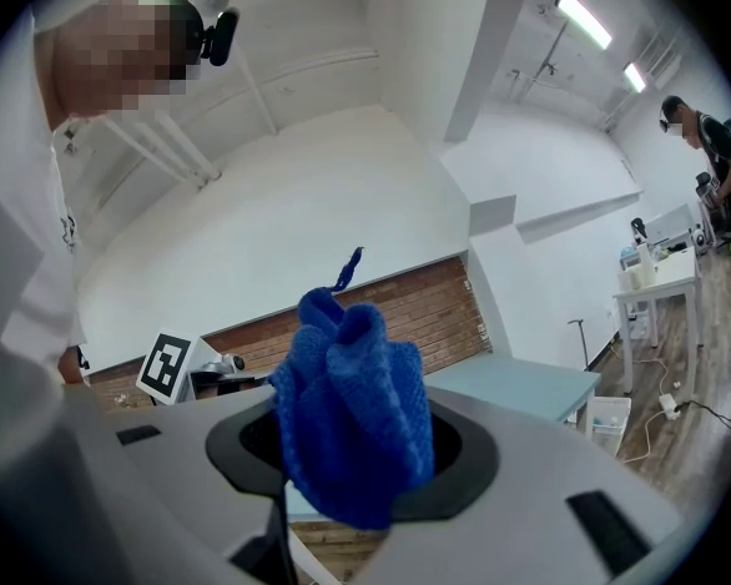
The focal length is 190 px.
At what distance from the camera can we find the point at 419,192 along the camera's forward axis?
1.18 metres

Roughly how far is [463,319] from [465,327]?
0.05 meters

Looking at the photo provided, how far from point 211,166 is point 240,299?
124.0 centimetres

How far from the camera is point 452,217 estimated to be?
1.15 meters

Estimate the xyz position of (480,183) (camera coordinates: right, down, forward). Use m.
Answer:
(0.705, -0.647, 0.958)

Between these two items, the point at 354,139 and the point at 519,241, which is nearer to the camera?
the point at 519,241

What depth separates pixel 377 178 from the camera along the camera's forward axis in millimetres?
1210

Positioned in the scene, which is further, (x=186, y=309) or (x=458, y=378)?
(x=186, y=309)

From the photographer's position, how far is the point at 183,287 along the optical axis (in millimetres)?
1084

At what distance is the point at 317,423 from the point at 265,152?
195.5 cm

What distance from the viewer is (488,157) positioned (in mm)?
1008

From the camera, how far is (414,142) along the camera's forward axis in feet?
4.19

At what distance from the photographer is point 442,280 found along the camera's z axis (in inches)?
48.21

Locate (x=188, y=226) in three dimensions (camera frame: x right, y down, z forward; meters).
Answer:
(-1.489, -0.561, 1.170)

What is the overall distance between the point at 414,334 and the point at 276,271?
95.7cm

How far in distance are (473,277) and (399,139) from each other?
1235 mm

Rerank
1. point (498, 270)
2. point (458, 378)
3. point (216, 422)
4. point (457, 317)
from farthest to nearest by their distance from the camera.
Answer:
point (457, 317) > point (498, 270) > point (458, 378) > point (216, 422)

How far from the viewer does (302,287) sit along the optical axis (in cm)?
108.1

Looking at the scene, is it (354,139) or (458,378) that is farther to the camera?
(354,139)

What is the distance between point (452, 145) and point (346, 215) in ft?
2.88

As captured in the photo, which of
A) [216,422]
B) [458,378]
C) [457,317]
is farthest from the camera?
[457,317]

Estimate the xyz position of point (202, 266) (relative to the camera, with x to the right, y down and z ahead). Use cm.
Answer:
(-119.9, -19.1, 111.0)

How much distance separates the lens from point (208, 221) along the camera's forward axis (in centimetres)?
117.2
